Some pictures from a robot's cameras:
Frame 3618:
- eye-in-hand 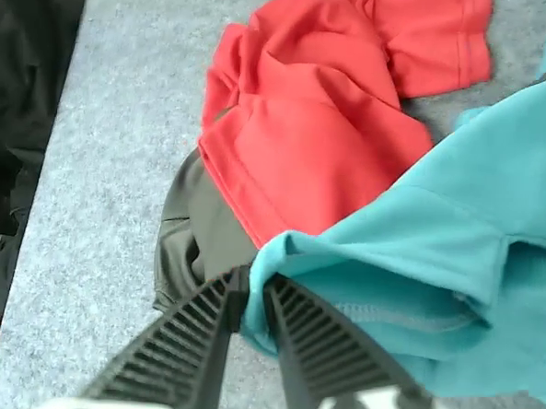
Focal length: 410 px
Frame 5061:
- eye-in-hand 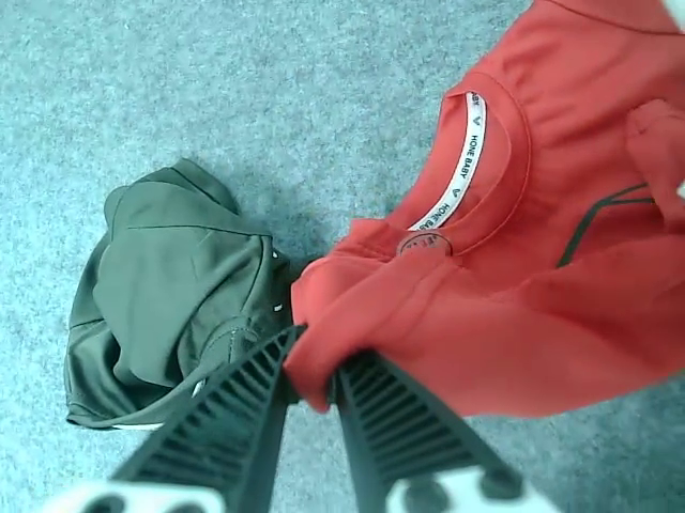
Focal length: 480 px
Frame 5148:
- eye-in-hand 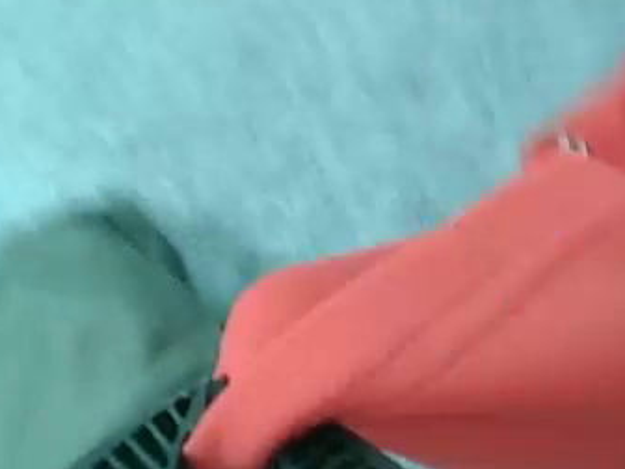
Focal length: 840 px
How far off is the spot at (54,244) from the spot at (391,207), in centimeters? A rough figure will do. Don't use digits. Thirteen centimetres
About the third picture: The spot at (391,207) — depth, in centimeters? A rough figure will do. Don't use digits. Thirty-four centimetres
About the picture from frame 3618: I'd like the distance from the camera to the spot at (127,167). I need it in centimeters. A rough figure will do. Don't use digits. Thirty-eight centimetres
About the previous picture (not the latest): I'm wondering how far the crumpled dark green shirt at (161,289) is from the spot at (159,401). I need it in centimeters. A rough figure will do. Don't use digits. Six centimetres
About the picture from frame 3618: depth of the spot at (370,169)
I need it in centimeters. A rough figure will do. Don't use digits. Twenty-two centimetres
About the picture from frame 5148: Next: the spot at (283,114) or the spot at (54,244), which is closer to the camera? The spot at (54,244)
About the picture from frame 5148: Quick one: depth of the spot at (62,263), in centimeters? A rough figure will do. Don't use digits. Twenty-nine centimetres
